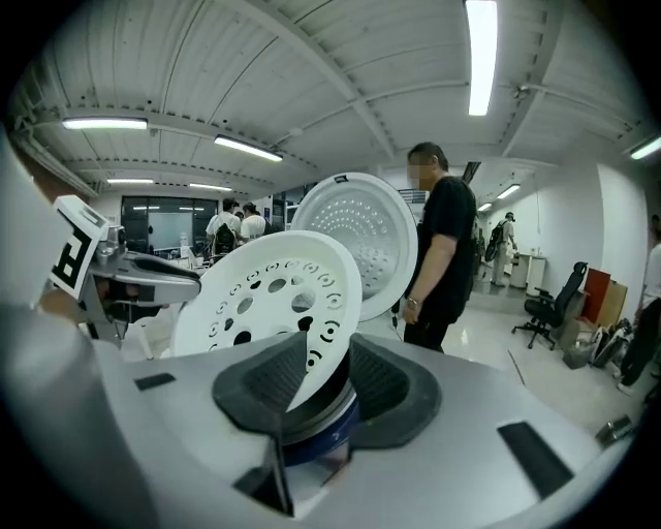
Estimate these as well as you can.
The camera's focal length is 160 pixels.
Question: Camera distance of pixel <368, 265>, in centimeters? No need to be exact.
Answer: 25

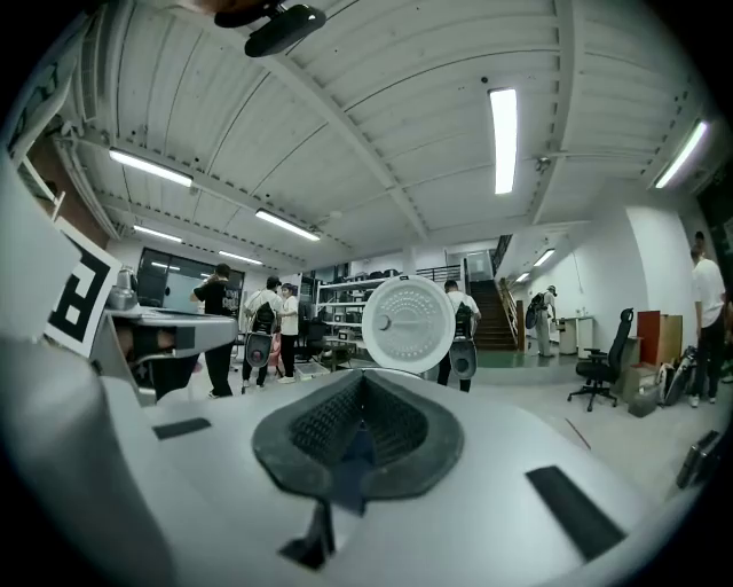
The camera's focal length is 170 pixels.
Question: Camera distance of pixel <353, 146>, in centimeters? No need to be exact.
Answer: 140

